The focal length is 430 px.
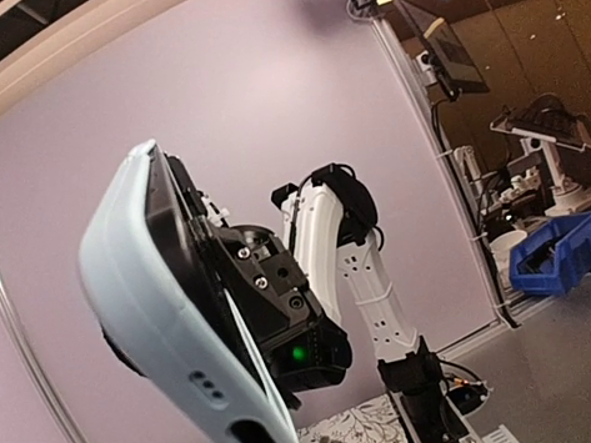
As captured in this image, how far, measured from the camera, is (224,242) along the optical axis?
0.22m

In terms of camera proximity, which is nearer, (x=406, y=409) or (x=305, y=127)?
(x=406, y=409)

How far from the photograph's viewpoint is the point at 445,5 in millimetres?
3450

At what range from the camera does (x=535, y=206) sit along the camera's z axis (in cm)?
128.7

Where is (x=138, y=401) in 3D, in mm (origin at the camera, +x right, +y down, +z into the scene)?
(-353, 401, 851)

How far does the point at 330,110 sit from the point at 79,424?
0.93 meters

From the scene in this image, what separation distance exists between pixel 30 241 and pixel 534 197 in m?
1.48

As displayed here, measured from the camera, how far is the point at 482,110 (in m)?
3.27

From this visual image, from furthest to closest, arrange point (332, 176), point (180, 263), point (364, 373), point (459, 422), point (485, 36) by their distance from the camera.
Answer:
1. point (485, 36)
2. point (364, 373)
3. point (459, 422)
4. point (332, 176)
5. point (180, 263)

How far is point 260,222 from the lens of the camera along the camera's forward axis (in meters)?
0.83

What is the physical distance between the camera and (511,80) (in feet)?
11.31

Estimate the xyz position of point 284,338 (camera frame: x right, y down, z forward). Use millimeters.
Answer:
(-6, 62, 221)

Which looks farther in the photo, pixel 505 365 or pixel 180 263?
pixel 505 365

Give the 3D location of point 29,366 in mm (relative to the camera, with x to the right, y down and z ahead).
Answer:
(-630, 337, 831)

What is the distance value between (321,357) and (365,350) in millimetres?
527

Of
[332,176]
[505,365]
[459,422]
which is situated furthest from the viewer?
[505,365]

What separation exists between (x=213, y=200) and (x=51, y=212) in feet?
1.24

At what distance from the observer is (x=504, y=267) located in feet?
3.07

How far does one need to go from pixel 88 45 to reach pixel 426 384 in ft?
8.70

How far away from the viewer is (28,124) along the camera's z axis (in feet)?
2.74

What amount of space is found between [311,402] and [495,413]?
38.9cm

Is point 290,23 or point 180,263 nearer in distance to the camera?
point 180,263

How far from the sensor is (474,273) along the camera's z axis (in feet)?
2.74
